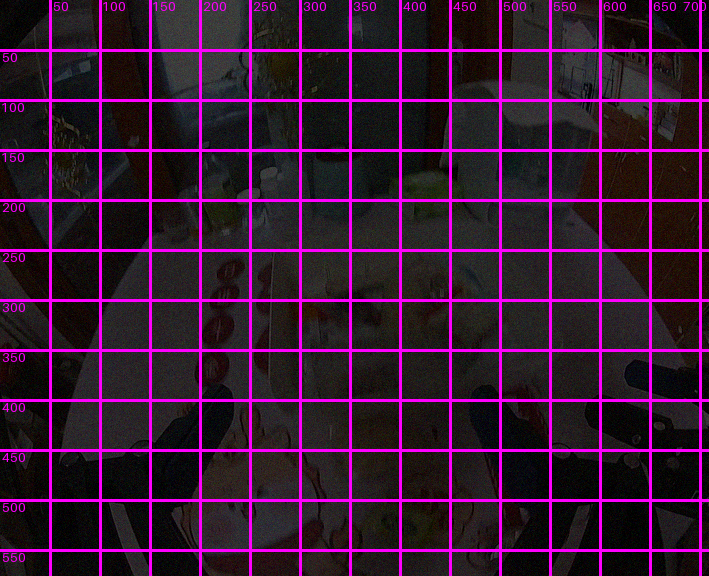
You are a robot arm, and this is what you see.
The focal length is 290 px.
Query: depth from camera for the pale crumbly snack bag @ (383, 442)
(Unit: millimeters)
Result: 261
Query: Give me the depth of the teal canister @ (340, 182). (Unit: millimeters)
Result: 532
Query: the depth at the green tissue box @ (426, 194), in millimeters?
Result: 543
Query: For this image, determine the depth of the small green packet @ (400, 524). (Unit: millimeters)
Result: 211
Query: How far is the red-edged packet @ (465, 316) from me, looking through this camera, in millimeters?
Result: 315
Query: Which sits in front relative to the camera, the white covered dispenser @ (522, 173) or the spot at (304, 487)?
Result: spot at (304, 487)
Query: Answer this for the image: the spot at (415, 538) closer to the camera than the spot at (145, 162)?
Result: yes
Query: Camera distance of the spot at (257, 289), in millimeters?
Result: 464
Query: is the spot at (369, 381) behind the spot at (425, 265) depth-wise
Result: no
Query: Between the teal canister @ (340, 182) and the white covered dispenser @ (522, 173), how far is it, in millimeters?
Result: 354
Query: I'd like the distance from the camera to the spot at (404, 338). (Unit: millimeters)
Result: 342
